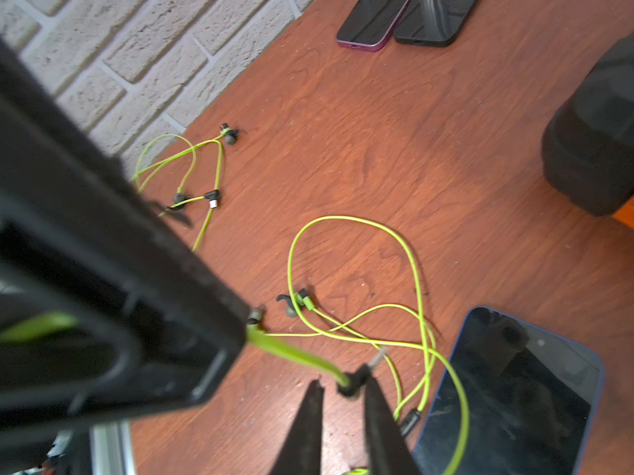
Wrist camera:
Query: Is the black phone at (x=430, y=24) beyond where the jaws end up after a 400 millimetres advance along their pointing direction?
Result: Nope.
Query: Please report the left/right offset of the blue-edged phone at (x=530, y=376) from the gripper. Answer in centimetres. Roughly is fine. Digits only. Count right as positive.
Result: 10
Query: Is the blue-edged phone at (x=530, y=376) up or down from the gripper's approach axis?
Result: down
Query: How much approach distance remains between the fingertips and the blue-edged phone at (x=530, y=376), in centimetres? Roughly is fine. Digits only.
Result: 4
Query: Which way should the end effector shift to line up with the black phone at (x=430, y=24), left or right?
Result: right
